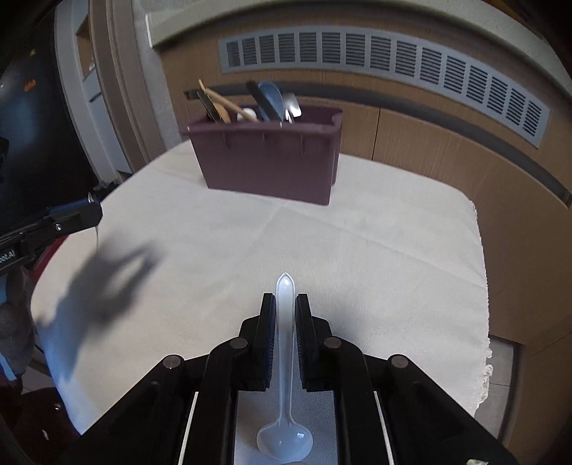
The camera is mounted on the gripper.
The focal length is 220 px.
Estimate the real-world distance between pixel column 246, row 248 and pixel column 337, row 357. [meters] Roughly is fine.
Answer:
I'd say 0.17 m.
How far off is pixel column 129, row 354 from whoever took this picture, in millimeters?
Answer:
The depth is 149 mm.
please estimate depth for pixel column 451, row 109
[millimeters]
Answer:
It's about 204 mm away.
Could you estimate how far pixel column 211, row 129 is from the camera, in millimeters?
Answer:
210 mm or so.
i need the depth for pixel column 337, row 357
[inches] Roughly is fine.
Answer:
I'd say 3 in.
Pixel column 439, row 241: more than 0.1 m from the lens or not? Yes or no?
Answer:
Yes
